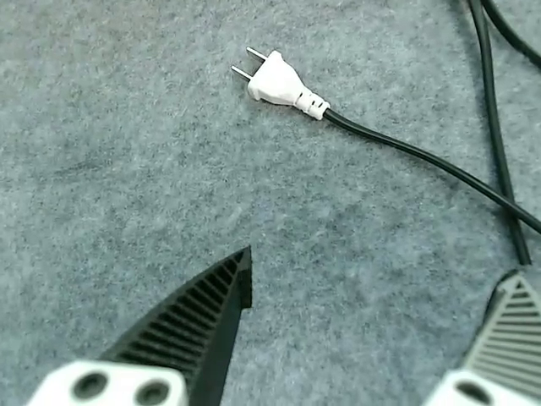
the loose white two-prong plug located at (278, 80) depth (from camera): 18 cm.
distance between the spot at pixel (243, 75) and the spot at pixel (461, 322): 15 cm.
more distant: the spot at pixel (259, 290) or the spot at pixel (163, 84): The spot at pixel (163, 84).
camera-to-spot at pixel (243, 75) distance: 20 cm.
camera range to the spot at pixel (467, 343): 15 cm.
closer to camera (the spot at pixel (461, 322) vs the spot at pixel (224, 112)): The spot at pixel (461, 322).
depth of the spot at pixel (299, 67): 19 cm.
